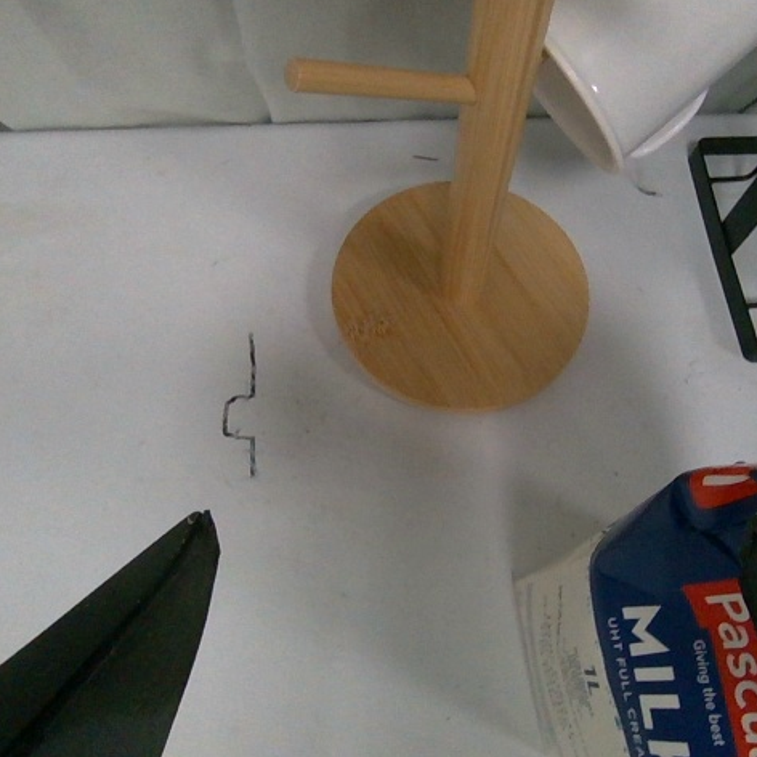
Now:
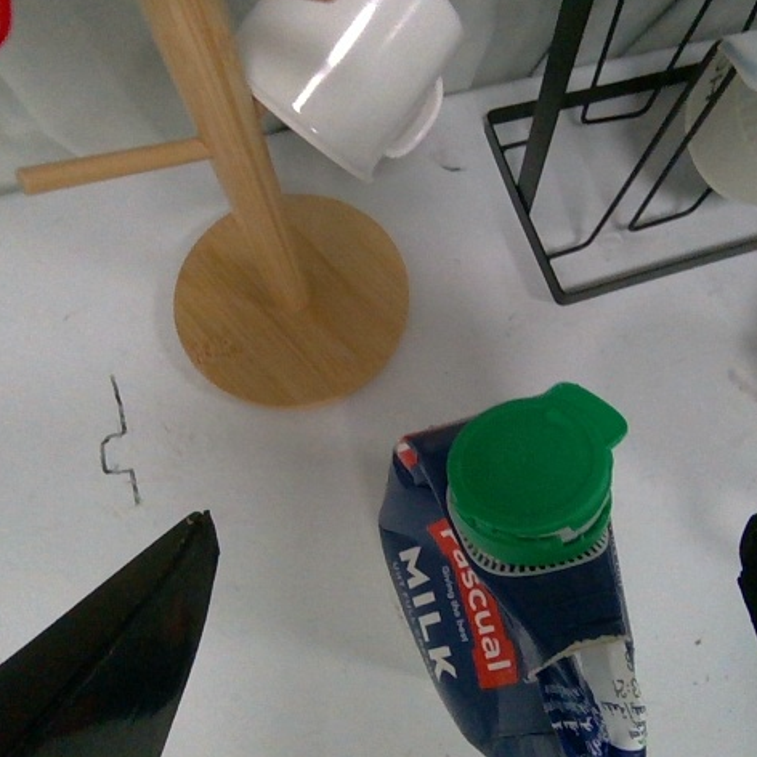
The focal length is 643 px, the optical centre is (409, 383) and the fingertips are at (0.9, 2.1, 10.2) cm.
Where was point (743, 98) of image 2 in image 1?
out of view
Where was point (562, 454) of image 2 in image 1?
out of view
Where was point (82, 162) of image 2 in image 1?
[352, 69]
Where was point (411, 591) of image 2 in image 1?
[633, 659]
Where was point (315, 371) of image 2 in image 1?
[473, 373]
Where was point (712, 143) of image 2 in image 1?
out of view
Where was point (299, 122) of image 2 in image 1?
[581, 77]
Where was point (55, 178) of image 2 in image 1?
[324, 79]
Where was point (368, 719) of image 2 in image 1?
out of view
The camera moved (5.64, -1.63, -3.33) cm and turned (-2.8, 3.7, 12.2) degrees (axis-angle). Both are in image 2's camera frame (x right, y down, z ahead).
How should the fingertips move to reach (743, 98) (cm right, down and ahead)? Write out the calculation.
Match in image 1: out of view, so can't triangulate
Estimated depth ≈ 26.1 cm
Right of the camera ≈ 13.7 cm
Down from the camera ≈ -11.7 cm
From the fingertips = (right, down, depth) − fingertips = (13.7, -11.7, 26.1) − (0.9, 2.1, 10.2) = (12.8, -13.8, 15.9) cm
Between the fingers? no
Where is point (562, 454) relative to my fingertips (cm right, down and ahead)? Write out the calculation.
Match in image 1: out of view, so can't triangulate
Estimated depth ≈ 12.0 cm
Right of the camera = (x − centre x) × depth / focal length = (562 − 409) × 12.0 / 643 = 2.9 cm
Down from the camera = (y − centre y) × depth / focal length = (454 − 383) × 12.0 / 643 = 1.3 cm
From the fingertips = (right, down, depth) − fingertips = (2.9, 1.3, 12.0) − (0.9, 2.1, 10.2) = (2.0, -0.8, 1.8) cm
Between the fingers? no
